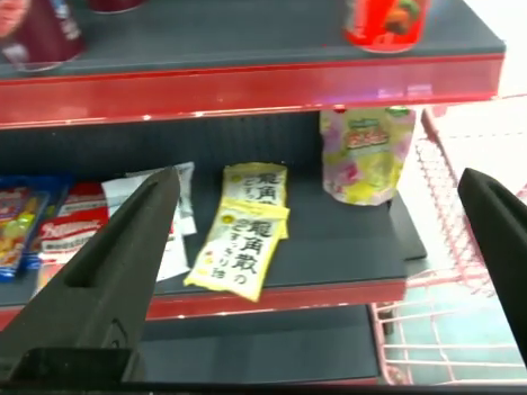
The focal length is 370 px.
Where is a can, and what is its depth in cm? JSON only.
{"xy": [386, 11], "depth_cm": 28.6}
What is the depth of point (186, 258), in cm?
65.8
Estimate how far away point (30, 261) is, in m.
0.67
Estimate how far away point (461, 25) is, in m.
0.33
